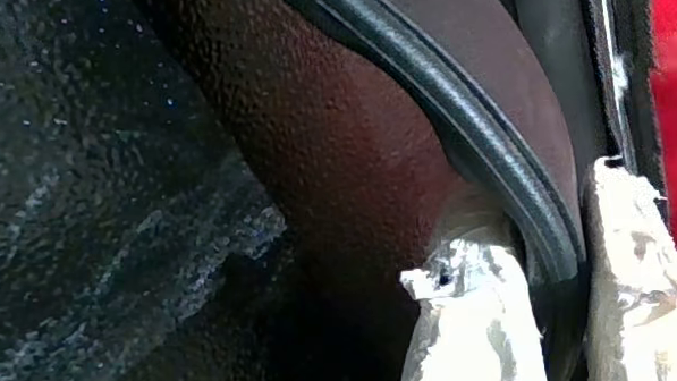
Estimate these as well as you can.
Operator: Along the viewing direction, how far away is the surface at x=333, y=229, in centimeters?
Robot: 12.8
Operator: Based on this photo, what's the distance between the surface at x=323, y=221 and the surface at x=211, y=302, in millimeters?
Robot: 25
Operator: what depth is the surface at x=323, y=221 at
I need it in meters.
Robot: 0.125
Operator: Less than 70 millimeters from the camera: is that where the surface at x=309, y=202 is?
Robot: no
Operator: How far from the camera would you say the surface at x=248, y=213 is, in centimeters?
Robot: 11.3
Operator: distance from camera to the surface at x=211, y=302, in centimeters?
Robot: 11.0
